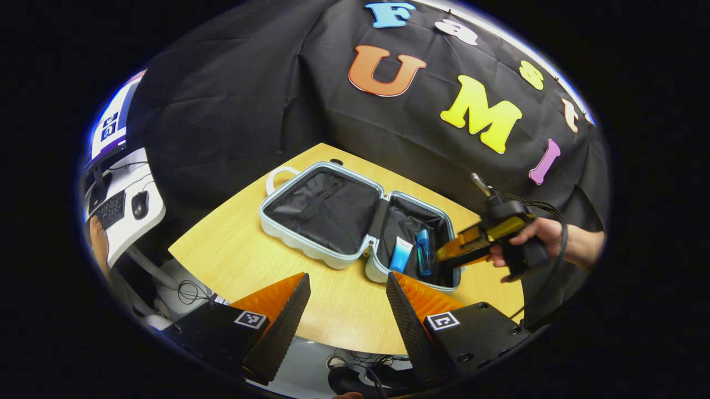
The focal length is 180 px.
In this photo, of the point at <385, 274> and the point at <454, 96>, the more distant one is the point at <454, 96>.
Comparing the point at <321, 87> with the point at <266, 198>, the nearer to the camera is the point at <266, 198>.
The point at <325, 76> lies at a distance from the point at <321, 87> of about 2.4 inches.
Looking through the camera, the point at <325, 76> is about 22.3 inches away.
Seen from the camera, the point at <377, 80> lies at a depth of 21.8 inches.
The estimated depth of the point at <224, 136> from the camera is 21.5 inches.
